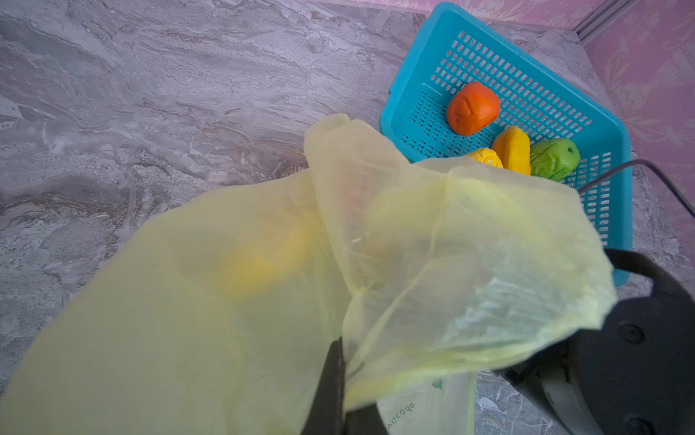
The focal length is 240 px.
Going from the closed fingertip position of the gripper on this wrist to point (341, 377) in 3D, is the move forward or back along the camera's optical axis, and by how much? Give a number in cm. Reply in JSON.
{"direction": "back", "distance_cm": 2.1}

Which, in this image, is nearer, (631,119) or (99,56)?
(99,56)

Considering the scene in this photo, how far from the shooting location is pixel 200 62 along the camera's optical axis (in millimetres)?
348

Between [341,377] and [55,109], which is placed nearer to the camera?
[341,377]

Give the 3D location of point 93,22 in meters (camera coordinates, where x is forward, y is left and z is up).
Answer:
(0.326, 0.336, 0.239)

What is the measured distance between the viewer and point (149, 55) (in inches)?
13.10

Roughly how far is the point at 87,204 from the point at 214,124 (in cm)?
16.1

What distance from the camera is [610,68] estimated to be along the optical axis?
623 millimetres

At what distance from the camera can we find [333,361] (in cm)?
8.0

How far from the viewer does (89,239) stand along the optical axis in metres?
0.261

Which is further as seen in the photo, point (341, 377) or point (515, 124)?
point (515, 124)

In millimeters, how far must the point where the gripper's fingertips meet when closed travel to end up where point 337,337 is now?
170

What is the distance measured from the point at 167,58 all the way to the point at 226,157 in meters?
0.160

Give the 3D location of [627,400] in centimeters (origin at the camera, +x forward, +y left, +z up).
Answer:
(8.2, -9.5, -5.9)

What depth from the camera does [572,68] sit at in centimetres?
58.0

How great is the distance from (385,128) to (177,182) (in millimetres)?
256

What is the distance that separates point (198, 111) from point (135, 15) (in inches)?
6.54

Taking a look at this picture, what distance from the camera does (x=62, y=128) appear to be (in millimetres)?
283

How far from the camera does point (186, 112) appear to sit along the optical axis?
1.063ft

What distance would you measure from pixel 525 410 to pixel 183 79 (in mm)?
626

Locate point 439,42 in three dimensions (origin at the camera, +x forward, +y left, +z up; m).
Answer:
(0.385, -0.149, 0.252)

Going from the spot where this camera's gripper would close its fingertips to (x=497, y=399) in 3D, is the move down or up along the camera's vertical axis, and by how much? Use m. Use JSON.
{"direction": "down", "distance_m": 0.180}

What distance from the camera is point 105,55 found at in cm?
31.8

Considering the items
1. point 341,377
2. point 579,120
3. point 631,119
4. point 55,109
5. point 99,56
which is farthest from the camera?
point 631,119

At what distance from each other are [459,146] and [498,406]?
1.177ft

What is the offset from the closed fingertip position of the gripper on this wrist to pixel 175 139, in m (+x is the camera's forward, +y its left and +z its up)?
(0.217, 0.216, 0.139)

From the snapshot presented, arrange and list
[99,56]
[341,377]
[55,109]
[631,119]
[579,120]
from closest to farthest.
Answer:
[341,377] < [55,109] < [99,56] < [579,120] < [631,119]
